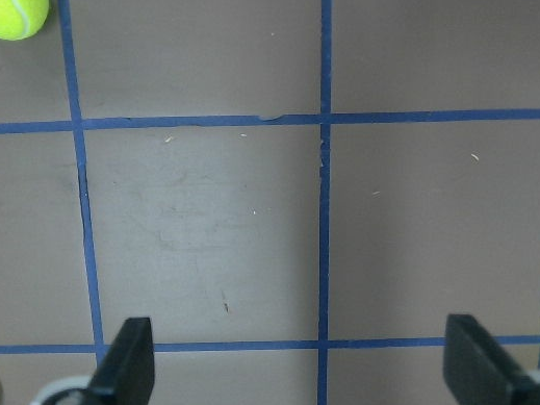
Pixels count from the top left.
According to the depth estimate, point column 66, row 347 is 51 centimetres from the camera.
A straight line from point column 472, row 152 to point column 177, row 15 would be 31 centimetres long.
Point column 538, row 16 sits 46 centimetres from the camera.
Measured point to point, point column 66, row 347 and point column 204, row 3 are 38 centimetres apart.
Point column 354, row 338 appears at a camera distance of 52 centimetres.
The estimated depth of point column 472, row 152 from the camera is 48 centimetres.
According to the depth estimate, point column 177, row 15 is 45 centimetres from the camera.
